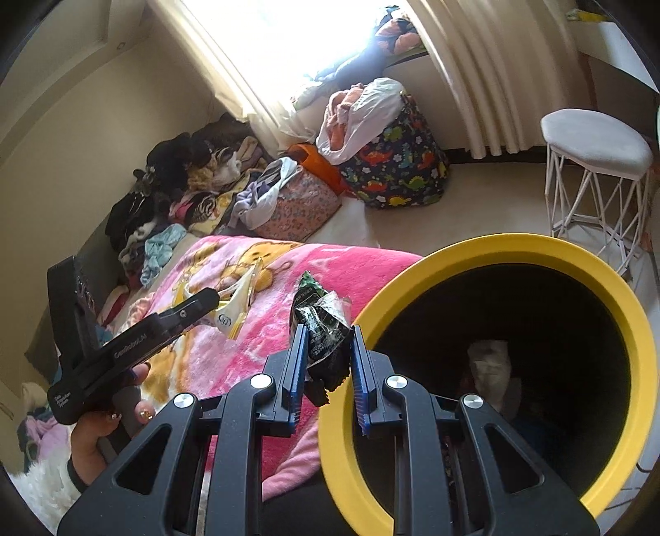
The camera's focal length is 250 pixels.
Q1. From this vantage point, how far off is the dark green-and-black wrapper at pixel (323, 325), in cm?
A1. Roughly 11.7 centimetres from the viewpoint.

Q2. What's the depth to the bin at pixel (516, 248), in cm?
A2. 18.1 centimetres from the camera.

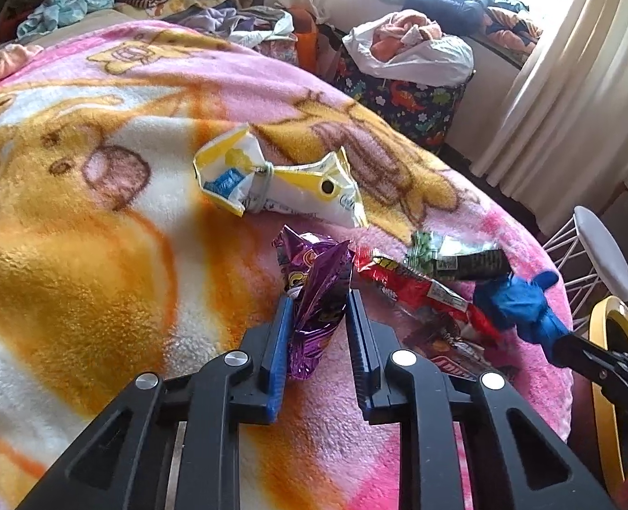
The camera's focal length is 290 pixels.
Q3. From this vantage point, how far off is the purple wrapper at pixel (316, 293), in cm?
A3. Roughly 10.4 centimetres from the viewpoint.

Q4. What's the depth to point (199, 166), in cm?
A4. 14.2 centimetres from the camera.

